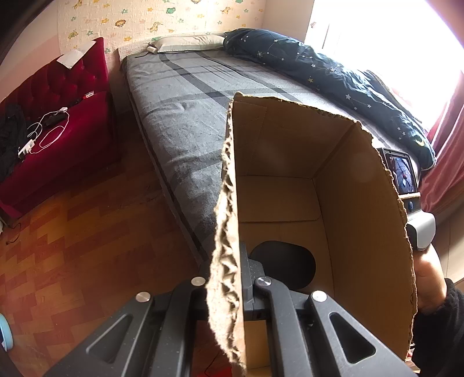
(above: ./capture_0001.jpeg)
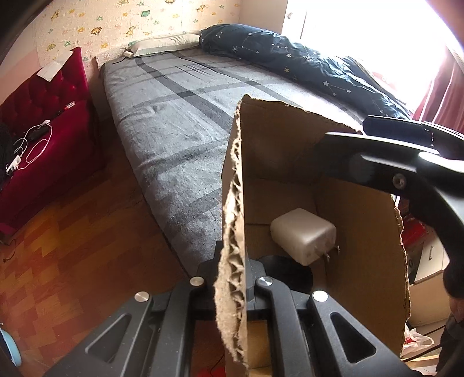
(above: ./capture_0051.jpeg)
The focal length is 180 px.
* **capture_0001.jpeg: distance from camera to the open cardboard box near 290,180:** 19.5 cm
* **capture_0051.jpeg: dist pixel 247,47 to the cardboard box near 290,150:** 108.9 cm
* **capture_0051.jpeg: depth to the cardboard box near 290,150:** 15.6 cm
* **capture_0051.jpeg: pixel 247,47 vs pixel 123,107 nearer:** pixel 123,107
